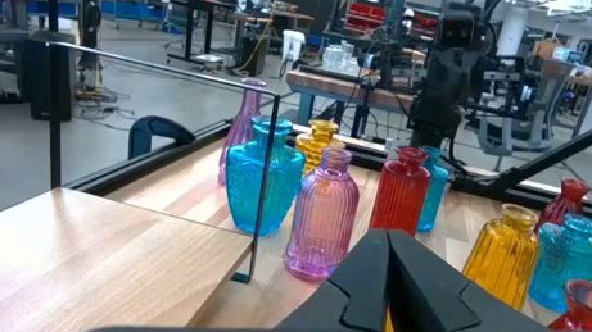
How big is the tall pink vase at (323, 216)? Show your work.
True span: about 12.9 cm
Edges: (311, 279), (338, 149)
Span in pixels = sqrt((338 - 311)^2 + (279 - 149)^2) = 133 px
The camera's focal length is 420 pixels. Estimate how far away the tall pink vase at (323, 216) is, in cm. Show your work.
Distance from the camera = focal length * true span / span in pixels = 420 * 12.9 / 133 = 40.7 cm
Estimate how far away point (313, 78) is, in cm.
180.7
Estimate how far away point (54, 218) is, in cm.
34.2
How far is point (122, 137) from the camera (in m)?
3.027
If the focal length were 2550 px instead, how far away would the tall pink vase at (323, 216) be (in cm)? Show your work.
Distance from the camera = focal length * true span / span in pixels = 2550 * 12.9 / 133 = 247.3 cm
